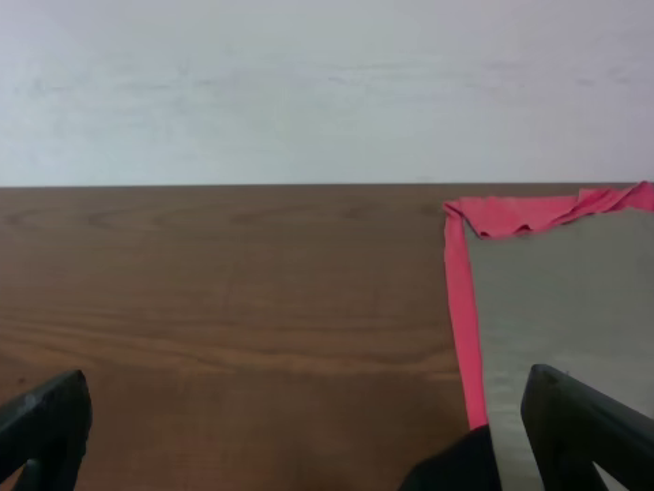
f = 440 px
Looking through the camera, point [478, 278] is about 16 inches away.
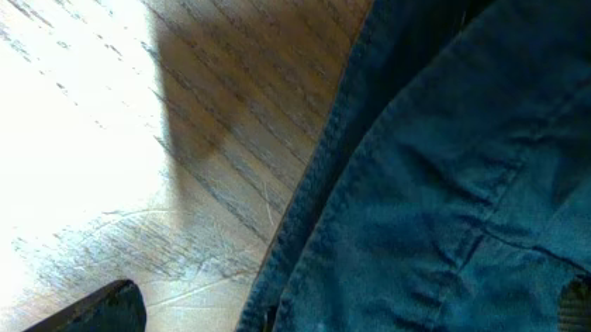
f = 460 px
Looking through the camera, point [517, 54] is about 5 inches away.
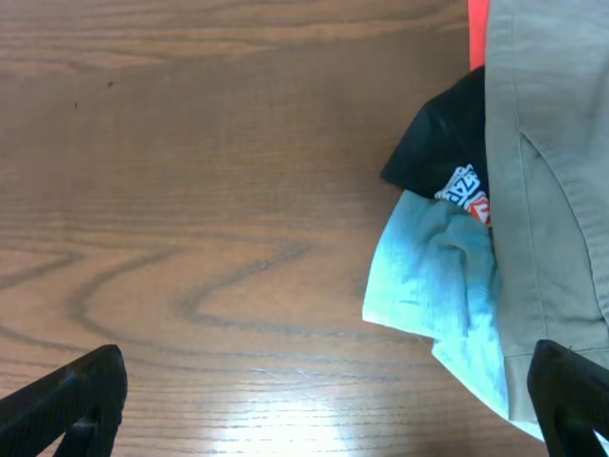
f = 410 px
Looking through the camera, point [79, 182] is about 15 inches away.
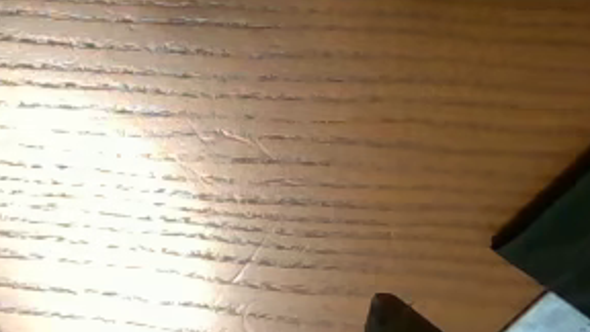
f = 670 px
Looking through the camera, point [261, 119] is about 6 inches away.
